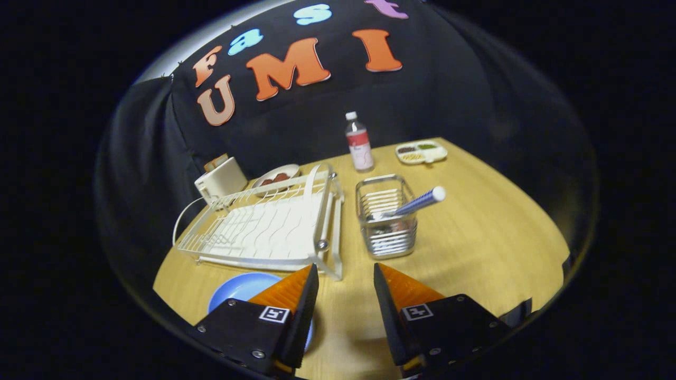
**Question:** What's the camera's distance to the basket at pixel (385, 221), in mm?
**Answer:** 179 mm

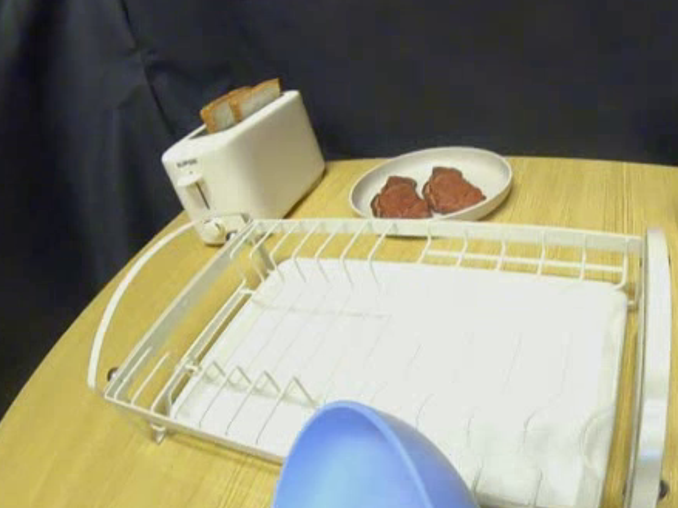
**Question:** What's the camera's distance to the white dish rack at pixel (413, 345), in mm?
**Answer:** 413 mm

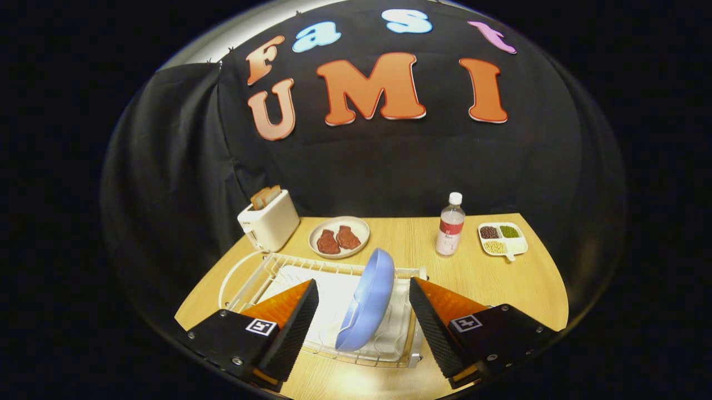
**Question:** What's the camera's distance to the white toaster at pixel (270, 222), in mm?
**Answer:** 518 mm

